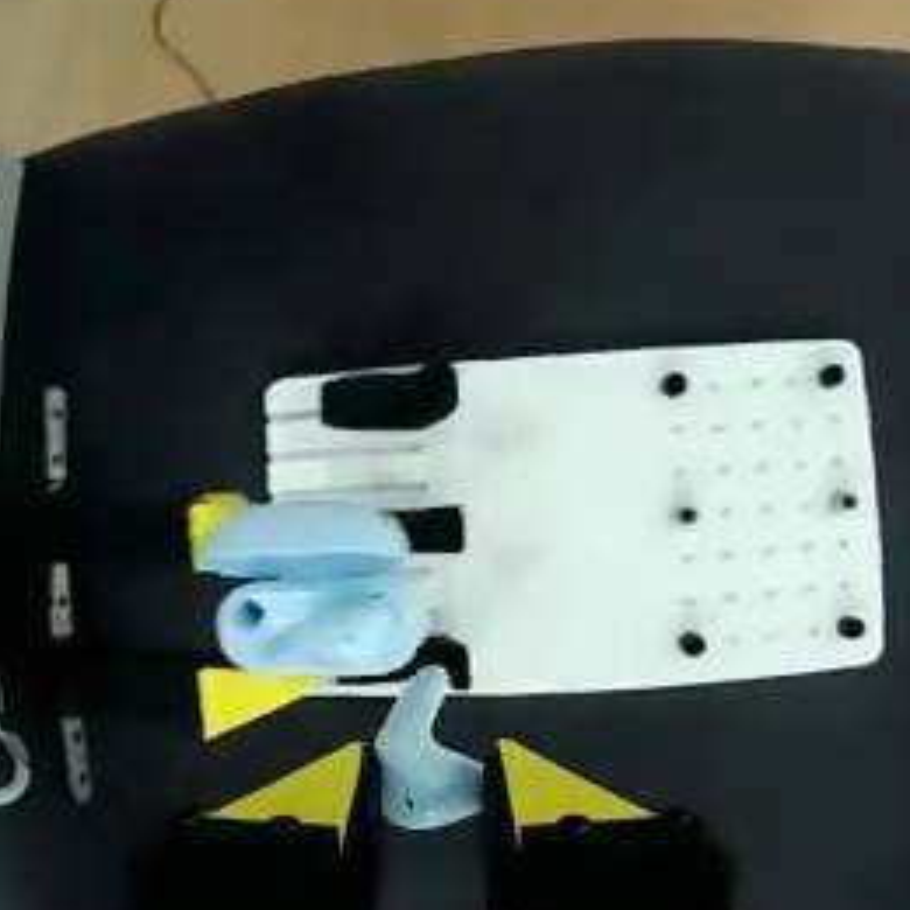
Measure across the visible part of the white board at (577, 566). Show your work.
Real span ≈ 15.6 cm
Endpoints: (564, 359), (586, 691)
Apparent span = √((586 - 564)² + (691 - 359)²) = 333 px
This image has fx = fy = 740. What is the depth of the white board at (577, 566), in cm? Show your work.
Depth = focal length × real span / apparent span = 740 × 15.6 / 333 = 34.7 cm
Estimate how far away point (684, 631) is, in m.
0.33
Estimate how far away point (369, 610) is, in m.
0.17
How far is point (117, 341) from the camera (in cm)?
38.9
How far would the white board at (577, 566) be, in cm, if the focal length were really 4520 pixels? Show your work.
Depth = focal length × real span / apparent span = 4520 × 15.6 / 333 = 211.7 cm
